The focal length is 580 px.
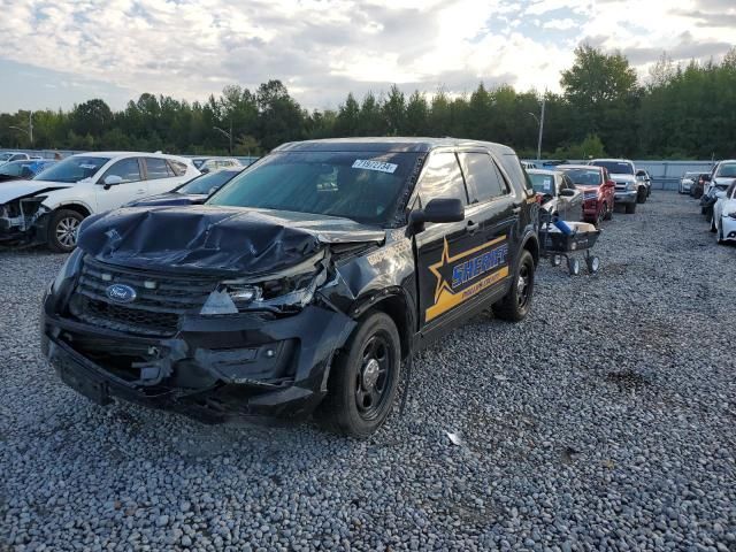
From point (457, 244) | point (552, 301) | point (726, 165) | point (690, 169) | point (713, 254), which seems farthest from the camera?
point (690, 169)

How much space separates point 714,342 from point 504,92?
246 ft

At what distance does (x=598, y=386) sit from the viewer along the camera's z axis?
15.2 feet

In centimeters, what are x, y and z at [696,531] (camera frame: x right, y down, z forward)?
(162, 126, 285)

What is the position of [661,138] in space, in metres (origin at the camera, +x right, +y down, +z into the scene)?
(32.94, -15.41, 64.69)

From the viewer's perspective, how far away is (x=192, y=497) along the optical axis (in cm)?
301

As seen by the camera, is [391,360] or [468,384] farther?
[468,384]

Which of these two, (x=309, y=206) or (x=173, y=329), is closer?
(x=173, y=329)

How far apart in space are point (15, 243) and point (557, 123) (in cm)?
7113

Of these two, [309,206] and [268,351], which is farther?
[309,206]

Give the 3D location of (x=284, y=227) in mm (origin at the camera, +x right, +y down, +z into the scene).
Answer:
(-458, -268, 3168)

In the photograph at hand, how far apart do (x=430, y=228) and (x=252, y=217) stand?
1.36m

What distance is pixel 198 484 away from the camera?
3125 millimetres

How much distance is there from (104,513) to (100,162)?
373 inches

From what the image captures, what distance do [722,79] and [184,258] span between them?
74073 mm

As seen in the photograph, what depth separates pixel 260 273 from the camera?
2.96m

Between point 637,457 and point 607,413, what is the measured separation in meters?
0.62

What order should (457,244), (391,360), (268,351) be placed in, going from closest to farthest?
(268,351) < (391,360) < (457,244)

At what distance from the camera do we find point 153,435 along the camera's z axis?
3592mm

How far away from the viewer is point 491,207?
16.8ft

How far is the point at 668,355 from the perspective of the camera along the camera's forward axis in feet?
17.7

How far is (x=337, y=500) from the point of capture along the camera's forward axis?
9.93ft

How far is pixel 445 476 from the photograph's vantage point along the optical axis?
328 centimetres
